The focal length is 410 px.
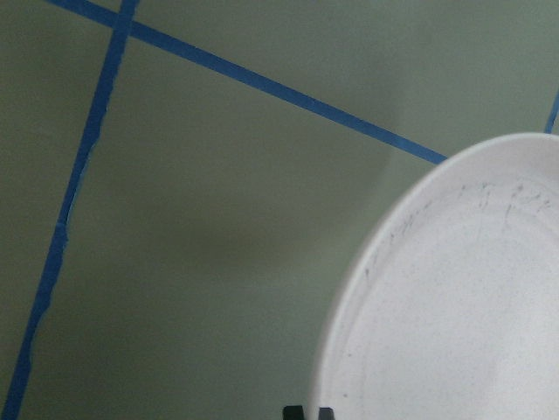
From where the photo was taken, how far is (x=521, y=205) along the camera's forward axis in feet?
0.667

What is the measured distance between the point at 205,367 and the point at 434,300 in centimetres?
20.5

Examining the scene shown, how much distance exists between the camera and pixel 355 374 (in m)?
0.171

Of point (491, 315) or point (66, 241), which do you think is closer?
point (491, 315)

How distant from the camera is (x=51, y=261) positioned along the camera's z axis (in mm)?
269

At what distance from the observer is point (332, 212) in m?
0.338

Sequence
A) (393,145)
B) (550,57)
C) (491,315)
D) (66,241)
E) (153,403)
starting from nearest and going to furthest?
1. (491,315)
2. (66,241)
3. (153,403)
4. (393,145)
5. (550,57)

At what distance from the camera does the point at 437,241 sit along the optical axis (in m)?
0.187

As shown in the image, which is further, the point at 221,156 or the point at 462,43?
the point at 462,43

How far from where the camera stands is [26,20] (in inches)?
9.44

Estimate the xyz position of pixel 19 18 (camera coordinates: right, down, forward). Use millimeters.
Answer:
(-154, -114, 238)

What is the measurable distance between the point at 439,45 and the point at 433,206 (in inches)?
8.78

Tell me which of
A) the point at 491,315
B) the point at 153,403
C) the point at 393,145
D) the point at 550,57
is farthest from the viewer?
the point at 550,57

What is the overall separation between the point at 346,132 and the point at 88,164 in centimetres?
19.2

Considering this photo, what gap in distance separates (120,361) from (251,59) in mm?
239

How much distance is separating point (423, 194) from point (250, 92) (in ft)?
0.554

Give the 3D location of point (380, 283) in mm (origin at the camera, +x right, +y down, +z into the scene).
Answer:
(43, 31, 176)

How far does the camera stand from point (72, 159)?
26.3 cm

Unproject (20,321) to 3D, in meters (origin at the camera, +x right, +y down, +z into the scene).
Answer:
(-0.173, 0.073, 0.269)

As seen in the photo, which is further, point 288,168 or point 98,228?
point 288,168

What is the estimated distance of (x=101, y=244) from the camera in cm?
27.9

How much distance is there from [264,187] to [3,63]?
183 millimetres

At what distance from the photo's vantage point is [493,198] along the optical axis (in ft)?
0.642
